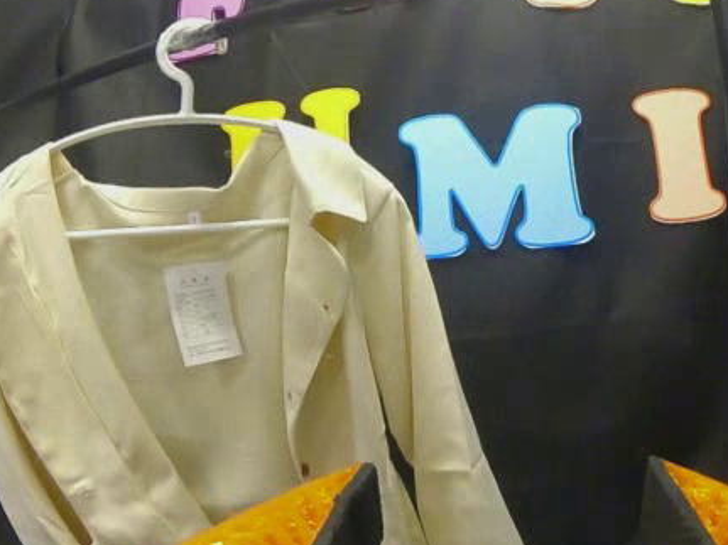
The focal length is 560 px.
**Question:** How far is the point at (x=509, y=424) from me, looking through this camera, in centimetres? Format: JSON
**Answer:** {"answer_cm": 103}

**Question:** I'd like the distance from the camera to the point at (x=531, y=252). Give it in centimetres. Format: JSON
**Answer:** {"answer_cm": 97}

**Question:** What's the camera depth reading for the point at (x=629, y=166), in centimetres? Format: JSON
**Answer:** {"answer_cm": 90}

